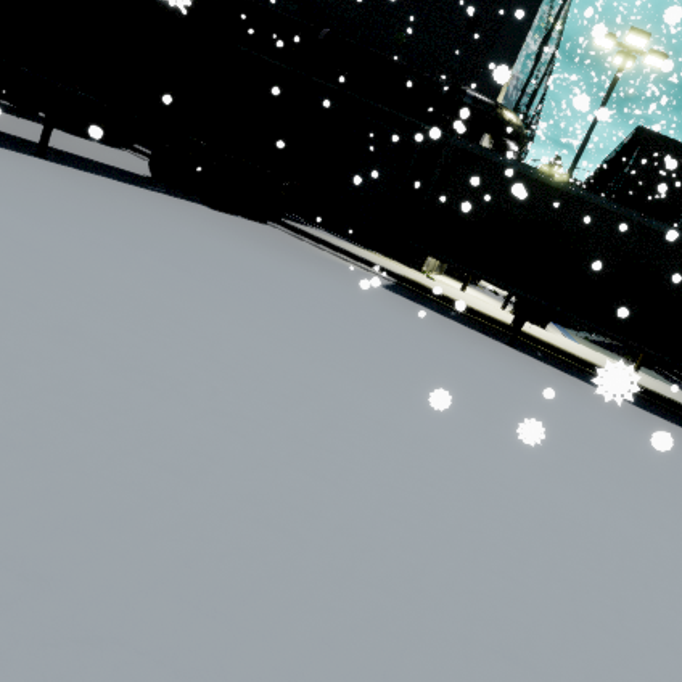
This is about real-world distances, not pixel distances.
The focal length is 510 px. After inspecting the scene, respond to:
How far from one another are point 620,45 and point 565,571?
19206 mm

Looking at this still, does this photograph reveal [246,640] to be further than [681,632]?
No

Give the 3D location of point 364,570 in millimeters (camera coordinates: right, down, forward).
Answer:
(130, 1143, 2571)

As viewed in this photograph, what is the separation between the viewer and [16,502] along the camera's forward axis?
2223 mm

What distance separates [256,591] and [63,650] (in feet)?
2.34

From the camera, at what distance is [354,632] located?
2.16 m

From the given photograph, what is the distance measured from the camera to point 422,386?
5.98 meters

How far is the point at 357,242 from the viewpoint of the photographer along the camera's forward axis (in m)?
20.3

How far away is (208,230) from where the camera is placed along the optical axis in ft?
33.9

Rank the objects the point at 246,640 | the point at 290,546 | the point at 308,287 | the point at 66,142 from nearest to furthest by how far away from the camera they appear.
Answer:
1. the point at 246,640
2. the point at 290,546
3. the point at 308,287
4. the point at 66,142

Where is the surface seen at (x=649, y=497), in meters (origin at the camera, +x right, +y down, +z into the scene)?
(3.44, 1.75, 5.39)

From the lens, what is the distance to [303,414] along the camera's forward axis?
158 inches

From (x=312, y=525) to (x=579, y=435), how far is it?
5.35 meters

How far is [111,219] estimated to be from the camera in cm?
783

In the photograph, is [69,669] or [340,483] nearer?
[69,669]

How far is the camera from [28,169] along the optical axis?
8.87 meters

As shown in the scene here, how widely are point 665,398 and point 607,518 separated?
36.9 feet

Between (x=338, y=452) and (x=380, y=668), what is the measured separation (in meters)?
1.68

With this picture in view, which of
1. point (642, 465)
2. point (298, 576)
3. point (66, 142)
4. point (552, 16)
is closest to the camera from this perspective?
point (298, 576)

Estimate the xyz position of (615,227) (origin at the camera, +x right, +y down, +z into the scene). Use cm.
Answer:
(633, -259, 1116)

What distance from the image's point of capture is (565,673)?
2390 mm

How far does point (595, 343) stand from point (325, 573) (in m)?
25.0
